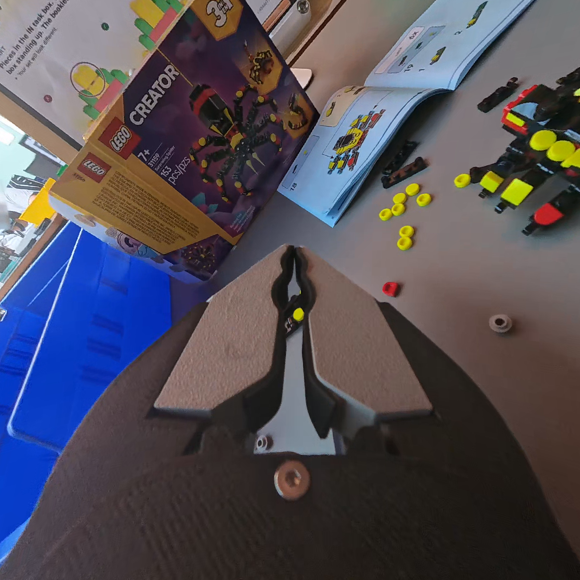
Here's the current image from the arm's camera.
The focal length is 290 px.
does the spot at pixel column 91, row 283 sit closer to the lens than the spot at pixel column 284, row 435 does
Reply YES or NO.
NO
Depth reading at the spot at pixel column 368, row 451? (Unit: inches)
approx. 2.3 inches
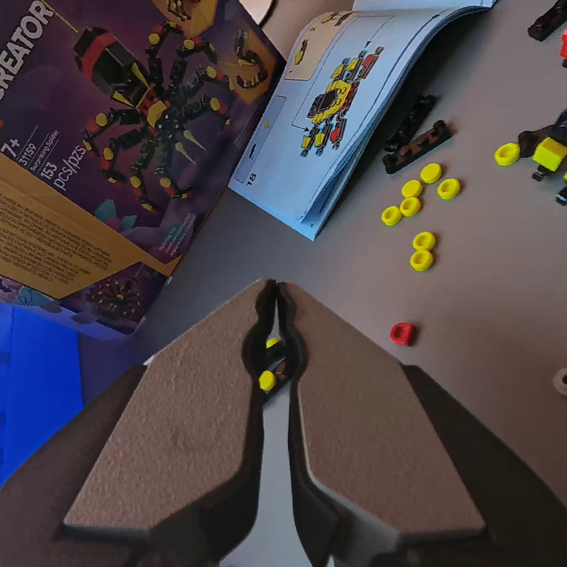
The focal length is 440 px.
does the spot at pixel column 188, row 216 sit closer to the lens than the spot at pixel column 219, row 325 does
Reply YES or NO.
NO
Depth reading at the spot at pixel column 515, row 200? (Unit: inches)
approx. 6.2 inches
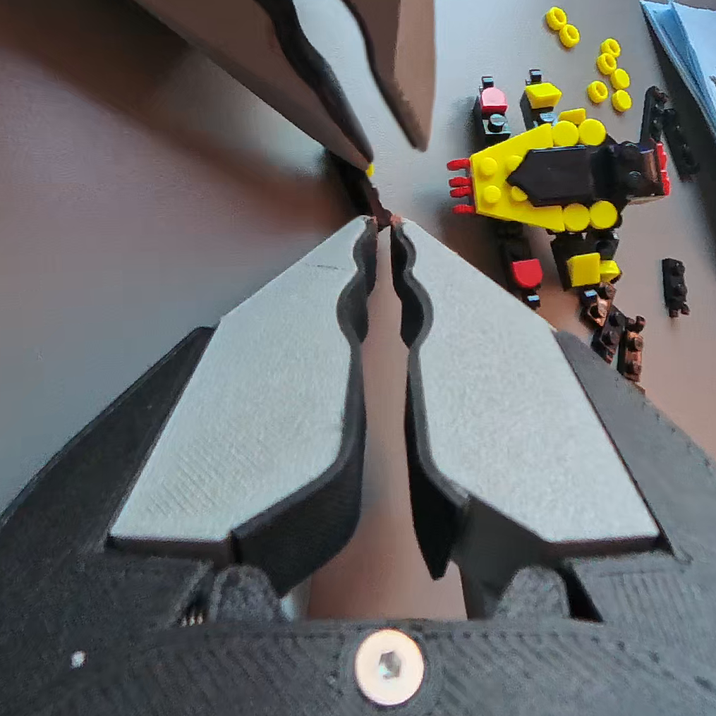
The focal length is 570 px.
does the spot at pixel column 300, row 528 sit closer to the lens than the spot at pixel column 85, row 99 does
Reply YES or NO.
YES
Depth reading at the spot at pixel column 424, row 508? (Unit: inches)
approx. 3.1 inches
